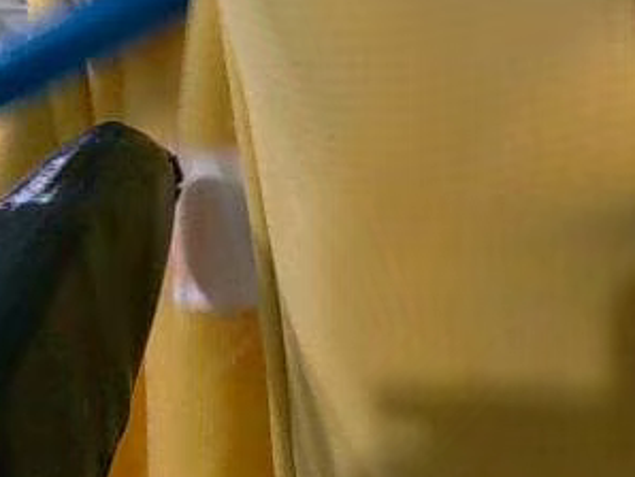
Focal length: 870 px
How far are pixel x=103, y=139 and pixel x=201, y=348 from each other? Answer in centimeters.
3.2 centimeters.
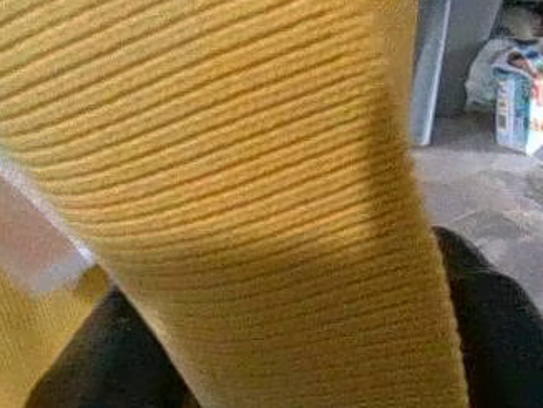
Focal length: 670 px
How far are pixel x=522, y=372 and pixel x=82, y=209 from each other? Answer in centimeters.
4.2 centimeters.
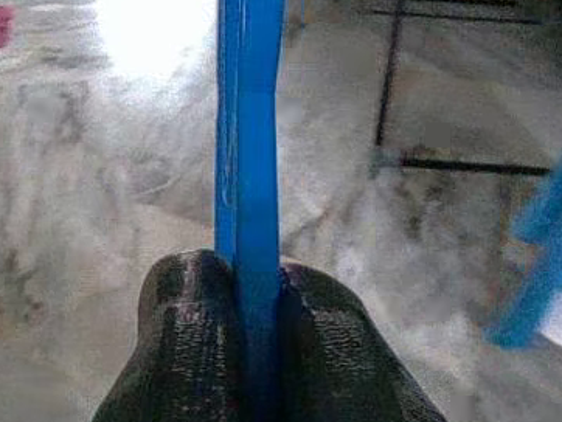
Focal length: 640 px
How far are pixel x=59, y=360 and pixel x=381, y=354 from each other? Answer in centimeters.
86.9 centimeters.
